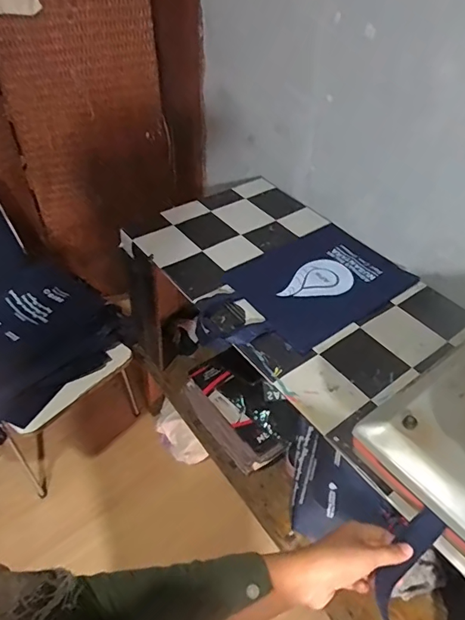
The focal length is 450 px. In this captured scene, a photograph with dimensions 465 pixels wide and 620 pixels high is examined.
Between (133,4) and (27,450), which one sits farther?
(27,450)

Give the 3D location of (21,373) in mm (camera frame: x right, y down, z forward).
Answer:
(-592, 178, 1259)

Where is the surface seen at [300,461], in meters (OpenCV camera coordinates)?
(0.170, 0.380, 1.131)

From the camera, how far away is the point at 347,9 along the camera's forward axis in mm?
1135

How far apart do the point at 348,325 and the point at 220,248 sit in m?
0.40

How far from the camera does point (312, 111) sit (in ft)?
4.46

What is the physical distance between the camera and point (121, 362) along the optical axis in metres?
1.36

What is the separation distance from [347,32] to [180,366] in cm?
108.9

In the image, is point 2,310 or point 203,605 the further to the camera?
point 2,310

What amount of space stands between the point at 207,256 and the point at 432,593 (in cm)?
94.4

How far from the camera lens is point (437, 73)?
103.3 cm

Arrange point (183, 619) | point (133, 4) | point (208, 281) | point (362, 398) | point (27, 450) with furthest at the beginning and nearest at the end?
point (27, 450) > point (133, 4) > point (208, 281) > point (362, 398) > point (183, 619)

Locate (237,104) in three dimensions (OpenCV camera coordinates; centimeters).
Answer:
(1.8, -75.0, 163.9)

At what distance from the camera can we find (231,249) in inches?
46.33

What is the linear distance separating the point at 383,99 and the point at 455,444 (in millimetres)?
928

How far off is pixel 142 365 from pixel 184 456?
0.37 meters

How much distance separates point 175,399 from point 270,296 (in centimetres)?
57.7

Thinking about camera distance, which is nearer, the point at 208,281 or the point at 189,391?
the point at 208,281

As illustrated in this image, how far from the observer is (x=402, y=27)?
103.1 cm

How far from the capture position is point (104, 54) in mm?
1570

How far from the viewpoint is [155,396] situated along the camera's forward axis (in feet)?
5.37

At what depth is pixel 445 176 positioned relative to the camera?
1.14 m

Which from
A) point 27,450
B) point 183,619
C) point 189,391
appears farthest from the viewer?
point 27,450
